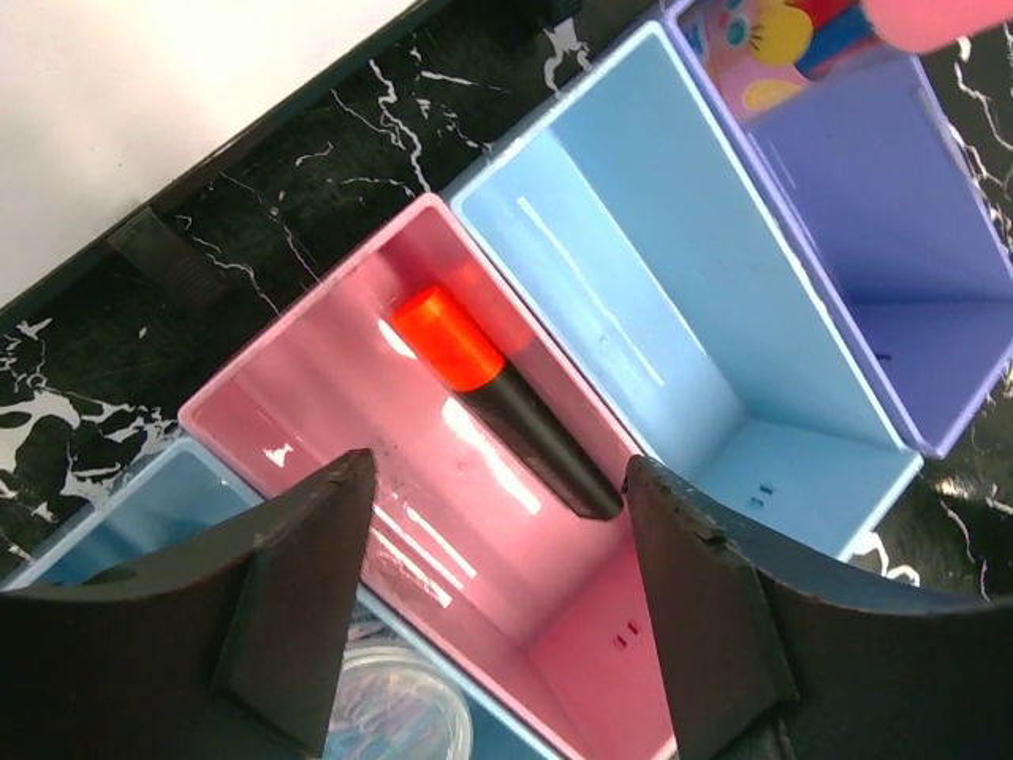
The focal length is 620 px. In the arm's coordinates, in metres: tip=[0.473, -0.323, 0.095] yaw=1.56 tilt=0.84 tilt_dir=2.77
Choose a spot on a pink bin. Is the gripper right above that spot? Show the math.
Pink bin: pixel (526, 589)
Where the gripper would land: (425, 420)
Gap right in the picture ≈ 0.041 m
Gap up in the picture ≈ -0.069 m
Picture right, in the arm's axes = (cos(yaw), sin(yaw)) = (cos(1.56), sin(1.56)) = (0.011, 1.000)
Picture up, in the arm's axes = (-sin(yaw), cos(yaw)) = (-1.000, 0.011)
Move = gap right × picture right + gap up × picture up = 0.041 × (0.011, 1.000) + (-0.069) × (-1.000, 0.011) = (0.069, 0.040) m
Goal = tip + move = (0.473, -0.323) + (0.069, 0.040) = (0.542, -0.283) m
Distance to move = √(0.069² + 0.040²) = 0.080 m
Lined up (within 0.02 m)? 0.080 ≥ 0.02, so no
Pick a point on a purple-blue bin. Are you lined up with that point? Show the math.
Purple-blue bin: pixel (857, 165)
Where the gripper would land: (425, 420)
Gap right in the picture ≈ 0.155 m
Gap up in the picture ≈ 0.096 m
Picture right, in the arm's axes = (cos(yaw), sin(yaw)) = (cos(1.56), sin(1.56)) = (0.011, 1.000)
Picture up, in the arm's axes = (-sin(yaw), cos(yaw)) = (-1.000, 0.011)
Move = gap right × picture right + gap up × picture up = 0.155 × (0.011, 1.000) + 0.096 × (-1.000, 0.011) = (-0.094, 0.156) m
Goal = tip + move = (0.473, -0.323) + (-0.094, 0.156) = (0.379, -0.167) m
Distance to move = √((-0.094)² + 0.156²) = 0.182 m
Lined up (within 0.02 m)? 0.182 ≥ 0.02, so no
